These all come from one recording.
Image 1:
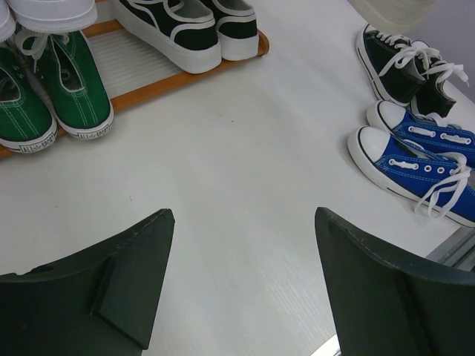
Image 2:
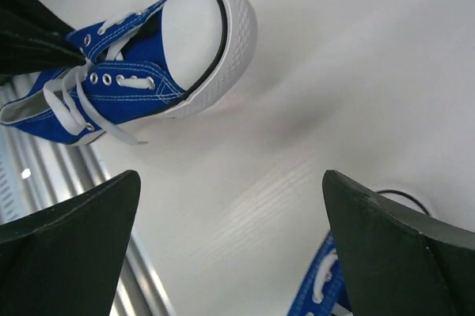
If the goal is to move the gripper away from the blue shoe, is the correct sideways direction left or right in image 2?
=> right
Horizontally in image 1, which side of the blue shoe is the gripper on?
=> left
